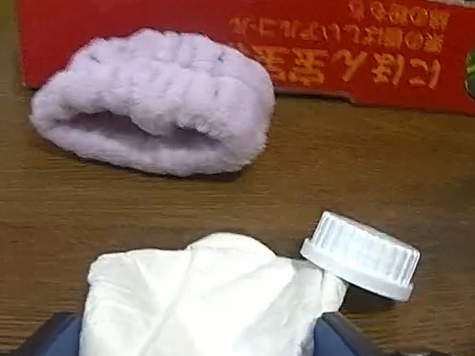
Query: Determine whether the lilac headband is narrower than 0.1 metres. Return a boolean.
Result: true
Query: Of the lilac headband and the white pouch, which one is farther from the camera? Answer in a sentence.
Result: The lilac headband, it's more distant.
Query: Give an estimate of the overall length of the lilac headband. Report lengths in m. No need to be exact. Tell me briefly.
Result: Approximately 0.10 metres.
